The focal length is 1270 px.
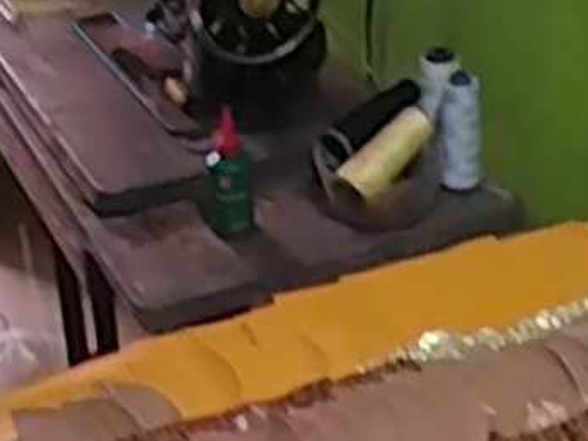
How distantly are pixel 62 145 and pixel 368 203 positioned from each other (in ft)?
1.121

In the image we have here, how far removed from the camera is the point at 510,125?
4.321 feet

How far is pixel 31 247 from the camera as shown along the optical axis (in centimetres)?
290.3

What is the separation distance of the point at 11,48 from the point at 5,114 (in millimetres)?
85

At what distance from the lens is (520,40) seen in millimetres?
1279

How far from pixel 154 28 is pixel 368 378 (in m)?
0.750

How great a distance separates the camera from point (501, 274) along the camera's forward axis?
1.105m

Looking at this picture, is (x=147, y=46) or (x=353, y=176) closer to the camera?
(x=353, y=176)

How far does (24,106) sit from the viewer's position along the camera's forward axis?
1462 millimetres

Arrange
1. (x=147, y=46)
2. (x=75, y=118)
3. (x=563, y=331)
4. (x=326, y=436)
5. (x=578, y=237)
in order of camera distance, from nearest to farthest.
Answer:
(x=326, y=436), (x=563, y=331), (x=578, y=237), (x=75, y=118), (x=147, y=46)

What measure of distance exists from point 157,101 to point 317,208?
0.279 m

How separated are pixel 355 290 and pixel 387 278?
3.4 centimetres

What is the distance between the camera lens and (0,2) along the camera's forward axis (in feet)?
5.806

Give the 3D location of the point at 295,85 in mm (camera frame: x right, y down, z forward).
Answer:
(2, -142, 1340)

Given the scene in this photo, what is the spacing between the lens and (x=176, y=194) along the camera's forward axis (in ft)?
3.926

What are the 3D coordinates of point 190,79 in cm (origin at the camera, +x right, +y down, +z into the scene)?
(-11.4, -15.5, 139.4)

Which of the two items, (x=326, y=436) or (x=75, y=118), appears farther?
(x=75, y=118)

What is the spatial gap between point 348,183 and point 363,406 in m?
0.320

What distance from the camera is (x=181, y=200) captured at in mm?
1198

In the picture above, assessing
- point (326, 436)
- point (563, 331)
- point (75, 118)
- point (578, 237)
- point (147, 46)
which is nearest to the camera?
point (326, 436)

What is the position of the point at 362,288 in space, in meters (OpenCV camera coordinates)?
(0.057, 0.057, 1.072)

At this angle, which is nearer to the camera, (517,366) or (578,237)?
(517,366)

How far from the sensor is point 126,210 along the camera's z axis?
1.206 m
